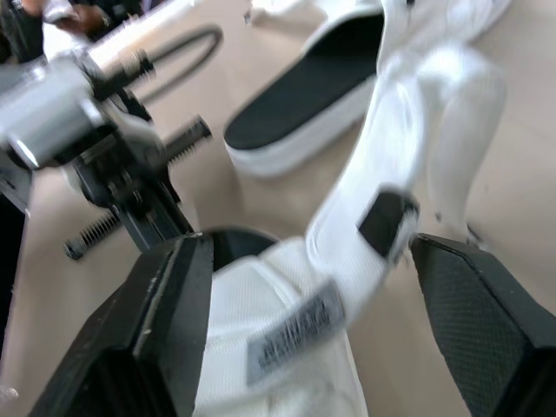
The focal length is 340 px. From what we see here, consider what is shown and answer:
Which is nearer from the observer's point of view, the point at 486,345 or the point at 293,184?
the point at 486,345

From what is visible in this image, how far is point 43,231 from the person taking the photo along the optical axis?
339mm

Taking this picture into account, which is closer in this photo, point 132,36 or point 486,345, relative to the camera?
point 486,345

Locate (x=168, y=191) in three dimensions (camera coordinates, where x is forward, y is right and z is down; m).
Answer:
(0.219, -0.071, -0.012)

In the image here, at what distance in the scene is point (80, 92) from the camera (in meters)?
0.146

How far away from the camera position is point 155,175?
0.655 ft

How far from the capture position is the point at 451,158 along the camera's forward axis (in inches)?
4.53

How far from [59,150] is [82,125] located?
0.053 feet

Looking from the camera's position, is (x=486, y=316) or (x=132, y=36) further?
(x=132, y=36)

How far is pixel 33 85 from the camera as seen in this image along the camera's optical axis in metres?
0.143

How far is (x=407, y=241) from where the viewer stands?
9.3 cm

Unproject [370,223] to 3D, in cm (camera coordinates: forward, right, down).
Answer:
(9.8, 2.6, 0.4)

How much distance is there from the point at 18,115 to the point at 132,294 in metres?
0.121

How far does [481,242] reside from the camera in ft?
0.545

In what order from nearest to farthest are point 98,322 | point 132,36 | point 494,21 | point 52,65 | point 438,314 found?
point 98,322, point 438,314, point 52,65, point 494,21, point 132,36

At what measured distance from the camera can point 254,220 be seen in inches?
9.41

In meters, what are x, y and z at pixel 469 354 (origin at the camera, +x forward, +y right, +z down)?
(0.071, 0.040, 0.030)

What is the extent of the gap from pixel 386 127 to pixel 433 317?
0.058 meters

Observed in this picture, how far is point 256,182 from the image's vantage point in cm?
25.8

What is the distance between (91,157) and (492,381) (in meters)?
0.194

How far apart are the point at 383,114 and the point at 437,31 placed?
0.551ft

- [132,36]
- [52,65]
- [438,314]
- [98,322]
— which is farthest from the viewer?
[132,36]

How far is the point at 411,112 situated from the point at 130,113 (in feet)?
0.608
